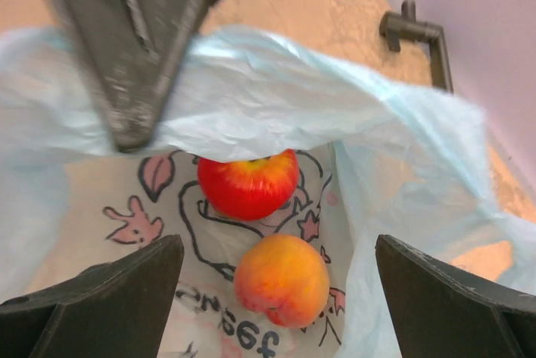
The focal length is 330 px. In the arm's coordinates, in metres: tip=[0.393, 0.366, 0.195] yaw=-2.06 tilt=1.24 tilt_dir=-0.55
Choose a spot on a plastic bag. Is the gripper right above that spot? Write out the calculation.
Plastic bag: pixel (278, 111)
Going straight down, the gripper lands at: (245, 290)
Offset right in the image ≈ -0.007 m, after correcting for the viewing angle (in raw pixels, the point is right of the landing spot)
Offset up in the image ≈ 0.046 m
Image right, in the arm's axes = (cos(yaw), sin(yaw)) = (cos(-2.06), sin(-2.06)) = (-0.470, -0.883)
Image up, in the arm's axes = (-sin(yaw), cos(yaw)) = (0.883, -0.470)
Move = offset right * image right + offset up * image up = -0.007 * (-0.470, -0.883) + 0.046 * (0.883, -0.470) = (0.044, -0.015) m
Goal = tip + move = (0.393, 0.366) + (0.044, -0.015) = (0.437, 0.351) m
Distance to move = sqrt(0.044^2 + (-0.015)^2) = 0.046 m
Lined up (within 0.02 m)? 0.046 >= 0.02, so no
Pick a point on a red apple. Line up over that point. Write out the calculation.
Red apple: pixel (249, 187)
Going straight down, the gripper lands at: (245, 290)
Offset right in the image ≈ -0.008 m
Offset up in the image ≈ 0.067 m
Image right, in the arm's axes = (cos(yaw), sin(yaw)) = (cos(-2.06), sin(-2.06)) = (-0.470, -0.883)
Image up, in the arm's axes = (-sin(yaw), cos(yaw)) = (0.883, -0.470)
Move = offset right * image right + offset up * image up = -0.008 * (-0.470, -0.883) + 0.067 * (0.883, -0.470) = (0.063, -0.024) m
Goal = tip + move = (0.393, 0.366) + (0.063, -0.024) = (0.456, 0.342) m
Distance to move = sqrt(0.063^2 + (-0.024)^2) = 0.067 m
Lined up before the move (within 0.02 m)? 0.067 >= 0.02, so no
